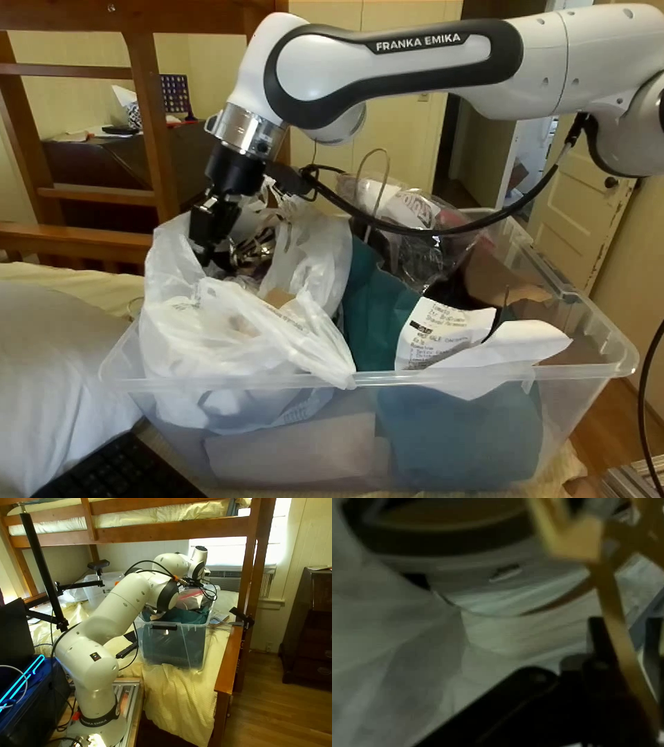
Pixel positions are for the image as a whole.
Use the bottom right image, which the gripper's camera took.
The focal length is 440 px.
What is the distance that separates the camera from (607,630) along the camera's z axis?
0.147 m

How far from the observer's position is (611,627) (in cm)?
13.3

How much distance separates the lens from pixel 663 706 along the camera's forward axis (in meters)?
0.138

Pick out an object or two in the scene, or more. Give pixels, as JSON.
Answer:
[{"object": "dark band", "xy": [447, 541]}]

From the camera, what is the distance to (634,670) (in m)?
0.129

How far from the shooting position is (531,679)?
4.69 inches

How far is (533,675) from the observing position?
0.395 ft
